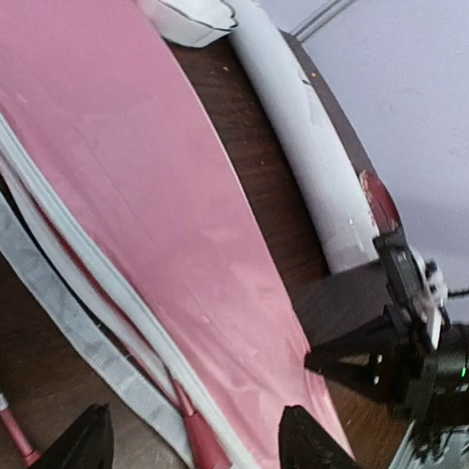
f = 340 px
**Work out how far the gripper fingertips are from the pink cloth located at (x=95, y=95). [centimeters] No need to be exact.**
It measures 22 cm.

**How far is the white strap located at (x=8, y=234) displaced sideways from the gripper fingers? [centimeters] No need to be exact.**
About 11 cm left, I think.

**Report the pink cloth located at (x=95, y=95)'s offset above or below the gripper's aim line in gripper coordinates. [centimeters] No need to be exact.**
Move the gripper 10 cm up.

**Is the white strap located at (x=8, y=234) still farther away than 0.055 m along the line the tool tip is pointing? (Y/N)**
Y

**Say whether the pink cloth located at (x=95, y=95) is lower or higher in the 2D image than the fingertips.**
In the 2D image, the pink cloth located at (x=95, y=95) appears higher than the fingertips.

